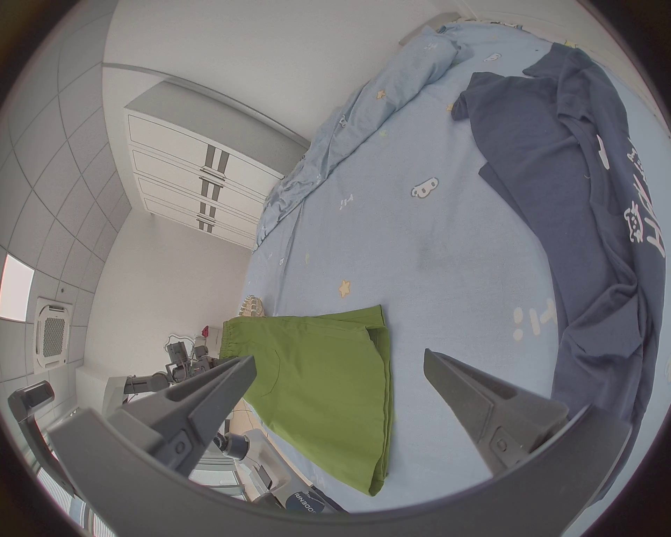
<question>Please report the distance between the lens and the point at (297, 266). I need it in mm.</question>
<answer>582 mm</answer>
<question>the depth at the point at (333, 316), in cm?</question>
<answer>35.3 cm</answer>
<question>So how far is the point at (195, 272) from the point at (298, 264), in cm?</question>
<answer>334.4 cm</answer>
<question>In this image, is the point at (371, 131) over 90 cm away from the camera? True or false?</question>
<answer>False</answer>
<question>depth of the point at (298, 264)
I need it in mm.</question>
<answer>581 mm</answer>
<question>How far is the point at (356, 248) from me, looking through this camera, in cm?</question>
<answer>37.2 cm</answer>
